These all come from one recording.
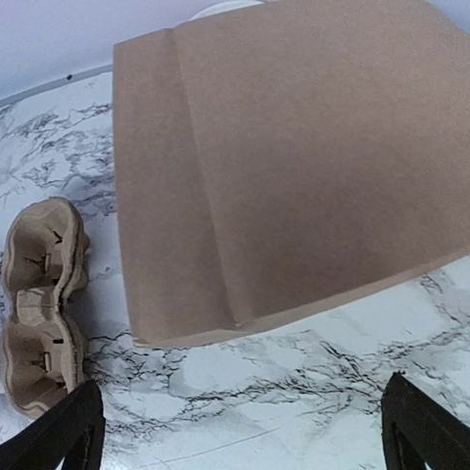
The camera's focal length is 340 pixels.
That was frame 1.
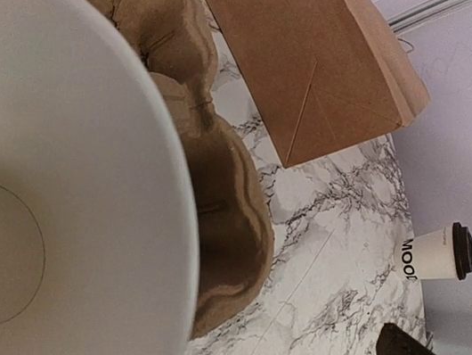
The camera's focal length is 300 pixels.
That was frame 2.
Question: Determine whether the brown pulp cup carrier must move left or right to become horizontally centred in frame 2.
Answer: Right.

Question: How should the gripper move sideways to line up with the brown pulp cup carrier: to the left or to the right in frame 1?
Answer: Left.

